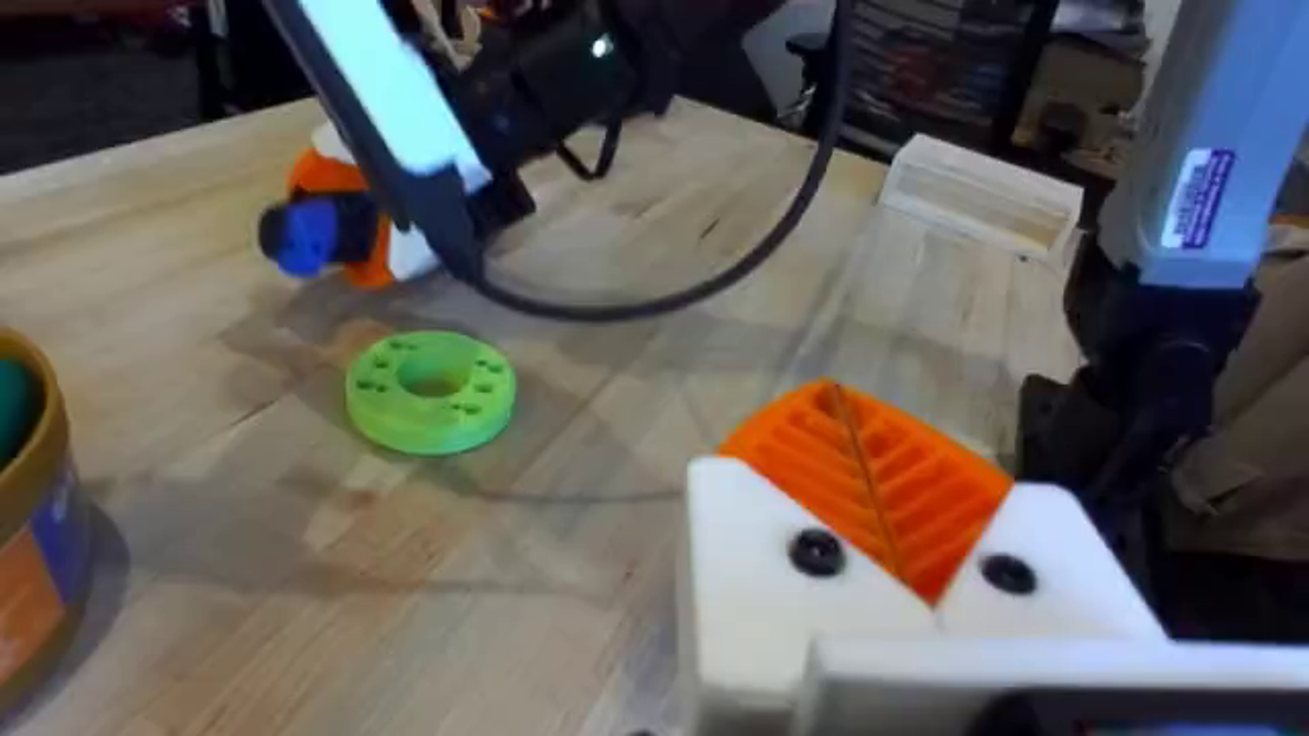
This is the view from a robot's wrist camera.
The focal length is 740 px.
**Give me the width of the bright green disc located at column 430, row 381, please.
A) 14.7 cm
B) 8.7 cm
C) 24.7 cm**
B

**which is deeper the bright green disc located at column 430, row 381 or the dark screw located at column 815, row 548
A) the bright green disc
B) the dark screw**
A

